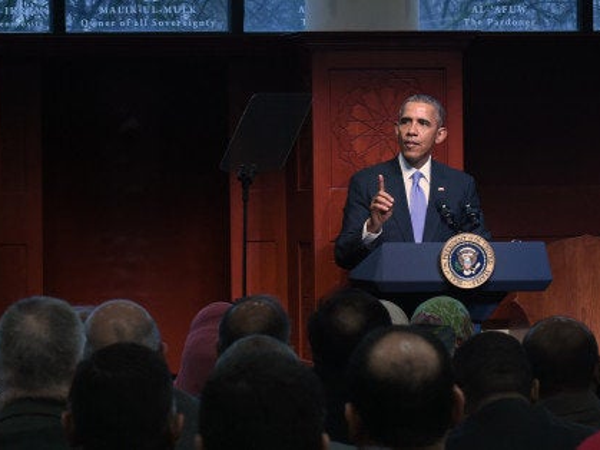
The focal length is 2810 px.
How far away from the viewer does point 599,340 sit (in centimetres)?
1497

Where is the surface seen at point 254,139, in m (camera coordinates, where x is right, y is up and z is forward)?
(-0.24, 0.44, 14.62)

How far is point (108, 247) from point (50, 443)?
1203 cm

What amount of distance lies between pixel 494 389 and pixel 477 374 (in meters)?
0.07

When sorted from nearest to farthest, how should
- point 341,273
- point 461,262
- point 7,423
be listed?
1. point 7,423
2. point 461,262
3. point 341,273

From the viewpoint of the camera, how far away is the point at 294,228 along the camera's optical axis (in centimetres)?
1683

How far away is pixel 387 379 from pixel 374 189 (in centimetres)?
783

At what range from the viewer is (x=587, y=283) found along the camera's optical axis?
15187 mm

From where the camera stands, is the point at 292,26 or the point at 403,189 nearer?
the point at 403,189

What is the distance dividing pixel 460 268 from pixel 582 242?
4.14 m

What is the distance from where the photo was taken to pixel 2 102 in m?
17.0

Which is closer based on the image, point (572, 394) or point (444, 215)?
point (572, 394)

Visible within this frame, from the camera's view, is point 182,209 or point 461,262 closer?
point 461,262

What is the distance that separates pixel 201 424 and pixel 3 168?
12.8 meters

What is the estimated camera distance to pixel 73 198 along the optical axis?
1754 centimetres

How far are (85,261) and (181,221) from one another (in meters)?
0.66

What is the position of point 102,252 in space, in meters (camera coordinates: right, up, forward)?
(-1.24, -0.18, 17.60)

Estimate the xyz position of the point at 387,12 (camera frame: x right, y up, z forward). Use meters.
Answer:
(0.50, 1.21, 15.99)

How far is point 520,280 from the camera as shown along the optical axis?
37.7 feet

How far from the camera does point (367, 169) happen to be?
42.3ft

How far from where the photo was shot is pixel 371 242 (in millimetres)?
12056

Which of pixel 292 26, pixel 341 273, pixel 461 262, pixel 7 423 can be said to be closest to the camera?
pixel 7 423

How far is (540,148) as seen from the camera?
704 inches
